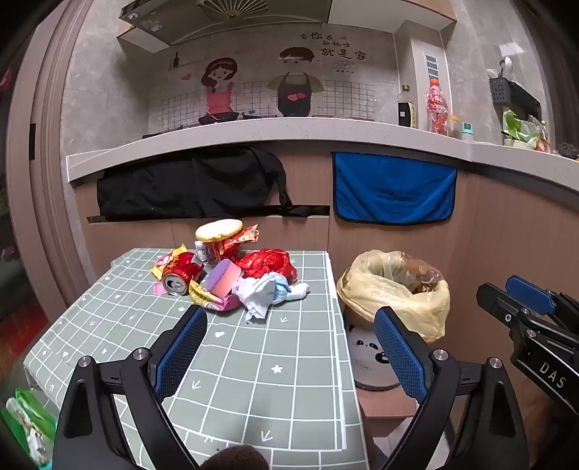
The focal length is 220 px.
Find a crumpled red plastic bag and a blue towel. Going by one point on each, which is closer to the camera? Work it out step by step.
Crumpled red plastic bag: at (269, 264), depth ≈ 42.1 cm
Blue towel: at (393, 188), depth ≈ 49.9 cm
Comparison: 42.1 < 49.9
Answer: crumpled red plastic bag
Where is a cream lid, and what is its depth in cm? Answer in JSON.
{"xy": [218, 231], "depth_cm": 45.3}
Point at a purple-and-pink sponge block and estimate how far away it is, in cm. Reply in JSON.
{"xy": [223, 279], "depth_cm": 35.4}
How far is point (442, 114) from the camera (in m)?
0.587
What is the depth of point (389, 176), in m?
0.489
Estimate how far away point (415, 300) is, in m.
0.356
